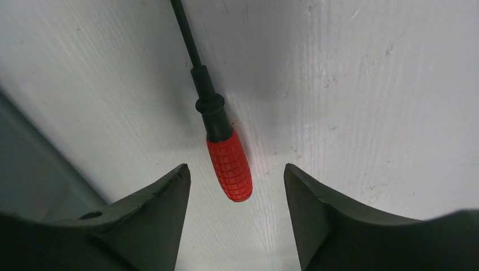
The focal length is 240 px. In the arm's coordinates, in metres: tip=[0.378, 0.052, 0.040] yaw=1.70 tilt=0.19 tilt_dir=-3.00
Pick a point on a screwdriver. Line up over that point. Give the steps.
Screwdriver: at (227, 165)
Going straight down, the gripper lands at: (237, 161)
Offset right in the picture: about -0.006 m
Offset up in the picture: about -0.001 m
Picture right, in the arm's axes = (cos(yaw), sin(yaw)) = (cos(1.70), sin(1.70)) = (-0.129, 0.992)
Picture up, in the arm's axes = (-sin(yaw), cos(yaw)) = (-0.992, -0.129)
Move = offset right * picture right + offset up * picture up = -0.006 * (-0.129, 0.992) + (-0.001) * (-0.992, -0.129) = (0.002, -0.006) m
Target = tip + move = (0.378, 0.052) + (0.002, -0.006) = (0.380, 0.046) m
Distance to move = sqrt(0.002^2 + (-0.006)^2) = 0.006 m
Lined up before the move (within 0.02 m)? 0.006 < 0.02, so yes
